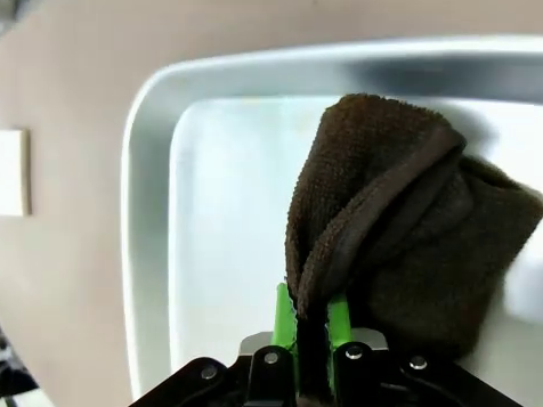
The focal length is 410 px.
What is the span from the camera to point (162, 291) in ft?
0.836

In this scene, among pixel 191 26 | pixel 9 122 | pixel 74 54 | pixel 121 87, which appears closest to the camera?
pixel 191 26

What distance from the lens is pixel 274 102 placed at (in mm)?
188

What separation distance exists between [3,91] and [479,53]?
26.15 inches

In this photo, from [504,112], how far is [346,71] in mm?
60

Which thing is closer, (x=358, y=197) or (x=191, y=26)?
(x=358, y=197)

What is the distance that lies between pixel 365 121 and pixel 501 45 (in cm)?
4.9

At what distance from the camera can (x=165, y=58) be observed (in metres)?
0.246

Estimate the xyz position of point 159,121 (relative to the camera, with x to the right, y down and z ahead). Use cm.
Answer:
(-6.5, -4.7, 23.1)

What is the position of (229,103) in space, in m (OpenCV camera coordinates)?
(-0.021, -0.051, 0.207)

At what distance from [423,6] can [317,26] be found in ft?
0.164

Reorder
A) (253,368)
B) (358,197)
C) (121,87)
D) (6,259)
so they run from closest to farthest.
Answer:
1. (253,368)
2. (358,197)
3. (121,87)
4. (6,259)

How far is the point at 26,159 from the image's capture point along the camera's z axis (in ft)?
1.479

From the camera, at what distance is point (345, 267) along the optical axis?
11.9cm

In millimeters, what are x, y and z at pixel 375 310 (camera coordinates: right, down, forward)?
(34, 35, 130)

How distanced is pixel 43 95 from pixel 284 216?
35.7 cm

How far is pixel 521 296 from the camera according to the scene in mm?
126

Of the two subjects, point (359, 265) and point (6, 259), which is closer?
point (359, 265)

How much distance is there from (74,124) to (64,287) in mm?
178

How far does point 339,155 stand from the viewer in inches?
4.87

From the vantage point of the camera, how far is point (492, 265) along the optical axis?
4.83 inches

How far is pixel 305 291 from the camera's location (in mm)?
122

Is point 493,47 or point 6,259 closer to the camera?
point 493,47
